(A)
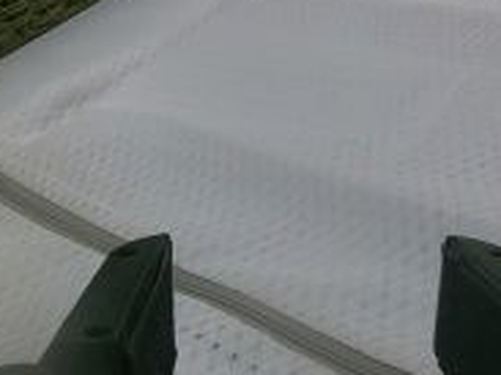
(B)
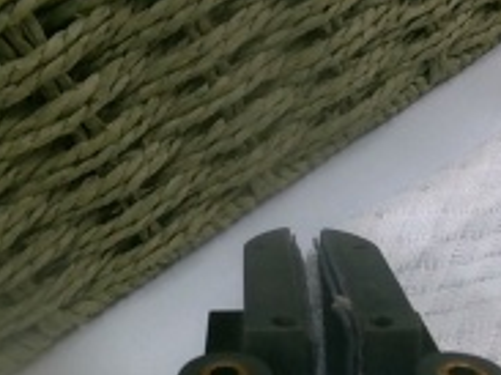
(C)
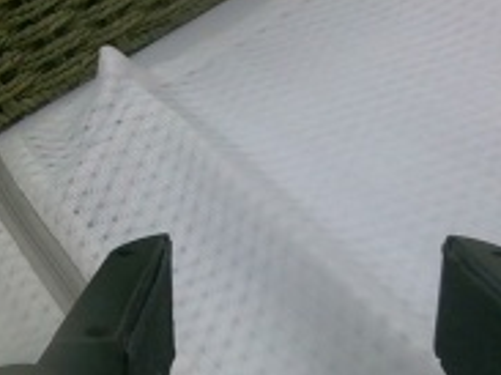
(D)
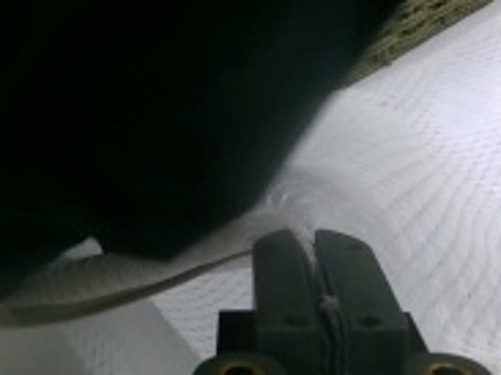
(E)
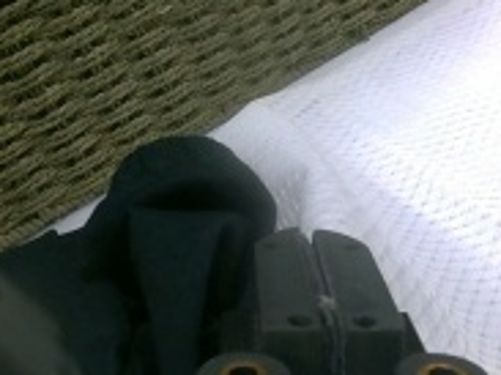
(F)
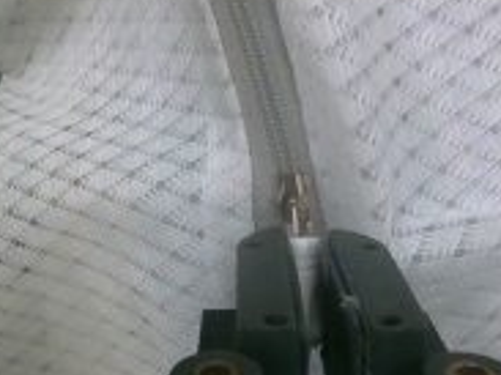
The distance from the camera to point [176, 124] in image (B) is 121 millimeters.
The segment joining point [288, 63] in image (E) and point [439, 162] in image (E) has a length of 112 millimeters.
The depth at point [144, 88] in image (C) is 257 millimeters.
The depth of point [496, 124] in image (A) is 249 millimeters.
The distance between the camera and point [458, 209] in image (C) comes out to 187 millimeters.
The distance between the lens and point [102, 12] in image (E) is 277 millimeters.
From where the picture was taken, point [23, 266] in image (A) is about 232 millimeters away.
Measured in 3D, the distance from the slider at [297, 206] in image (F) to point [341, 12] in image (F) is 35 millimeters.
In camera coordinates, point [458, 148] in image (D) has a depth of 296 millimeters.
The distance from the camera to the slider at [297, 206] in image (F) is 99 millimeters.
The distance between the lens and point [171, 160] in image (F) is 109 millimeters.
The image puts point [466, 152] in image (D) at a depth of 293 millimeters.
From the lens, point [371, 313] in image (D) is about 83 millimeters away.
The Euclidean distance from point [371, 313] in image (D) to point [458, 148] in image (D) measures 232 millimeters.
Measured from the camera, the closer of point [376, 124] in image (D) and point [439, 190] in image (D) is point [439, 190] in image (D).
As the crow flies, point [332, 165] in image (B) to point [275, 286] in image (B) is 72 millimeters.
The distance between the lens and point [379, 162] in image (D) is 304 millimeters.
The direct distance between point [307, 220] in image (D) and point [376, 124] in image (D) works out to 77 millimeters.
